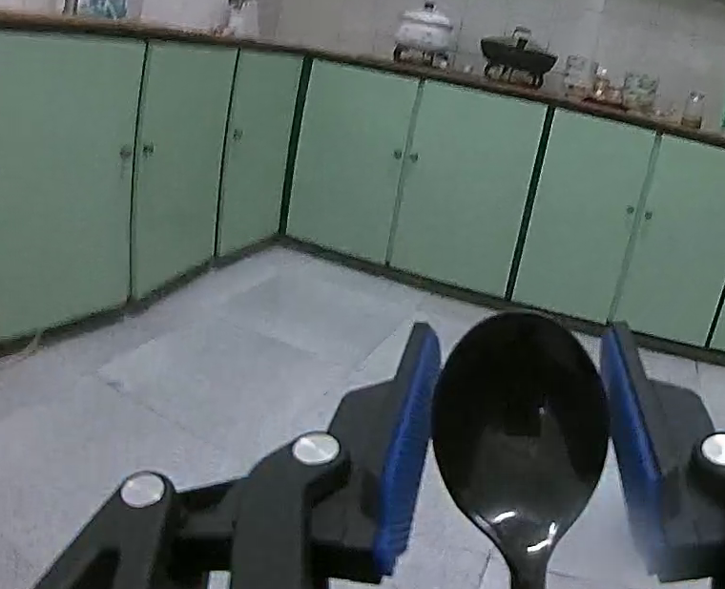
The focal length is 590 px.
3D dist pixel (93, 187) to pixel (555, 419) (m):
1.5
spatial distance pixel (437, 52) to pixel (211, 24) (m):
1.0
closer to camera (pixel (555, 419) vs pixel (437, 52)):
pixel (555, 419)
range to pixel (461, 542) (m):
1.0
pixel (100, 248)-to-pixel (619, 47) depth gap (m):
0.6
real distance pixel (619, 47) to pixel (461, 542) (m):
2.0
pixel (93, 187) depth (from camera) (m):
1.3
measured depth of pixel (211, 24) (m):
2.2
